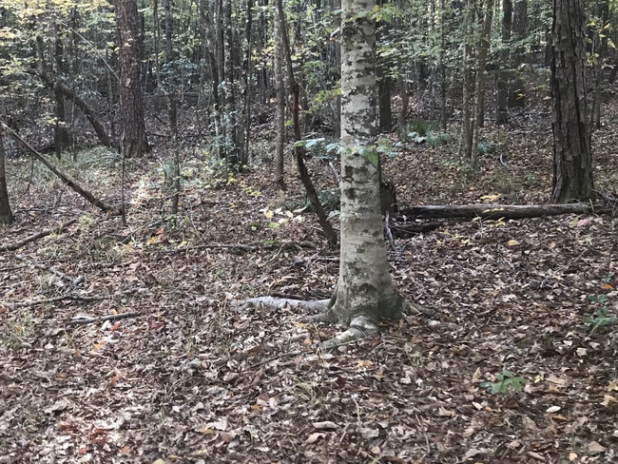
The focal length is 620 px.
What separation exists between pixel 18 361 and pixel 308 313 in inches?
109

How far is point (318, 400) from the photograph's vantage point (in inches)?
191

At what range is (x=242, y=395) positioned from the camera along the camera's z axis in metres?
5.10

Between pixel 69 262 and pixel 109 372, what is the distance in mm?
3363

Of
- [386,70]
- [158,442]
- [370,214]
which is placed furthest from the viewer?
[386,70]

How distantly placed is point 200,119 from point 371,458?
15.7 meters

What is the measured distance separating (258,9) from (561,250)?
817cm

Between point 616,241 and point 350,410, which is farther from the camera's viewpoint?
point 616,241

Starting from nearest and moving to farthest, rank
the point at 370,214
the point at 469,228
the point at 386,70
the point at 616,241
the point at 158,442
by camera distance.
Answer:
the point at 158,442 → the point at 370,214 → the point at 616,241 → the point at 469,228 → the point at 386,70

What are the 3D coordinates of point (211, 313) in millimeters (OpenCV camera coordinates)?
(-1015, 818, 6461)

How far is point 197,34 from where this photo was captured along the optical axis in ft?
66.4

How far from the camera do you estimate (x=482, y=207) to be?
8342 millimetres

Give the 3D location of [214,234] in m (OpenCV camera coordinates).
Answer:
(-1.37, 0.02, 8.87)

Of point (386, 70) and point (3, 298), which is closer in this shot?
point (3, 298)

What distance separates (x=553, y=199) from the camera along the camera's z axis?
8.30 m

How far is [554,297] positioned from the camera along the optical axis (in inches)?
238

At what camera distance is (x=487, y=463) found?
416 cm

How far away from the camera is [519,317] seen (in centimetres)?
582

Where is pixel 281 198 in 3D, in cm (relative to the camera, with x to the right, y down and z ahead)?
(-45, -56, 999)

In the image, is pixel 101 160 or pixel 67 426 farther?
pixel 101 160

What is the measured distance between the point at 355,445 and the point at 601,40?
46.7ft

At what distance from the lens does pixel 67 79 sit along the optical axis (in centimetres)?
2044

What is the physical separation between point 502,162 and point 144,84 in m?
13.7
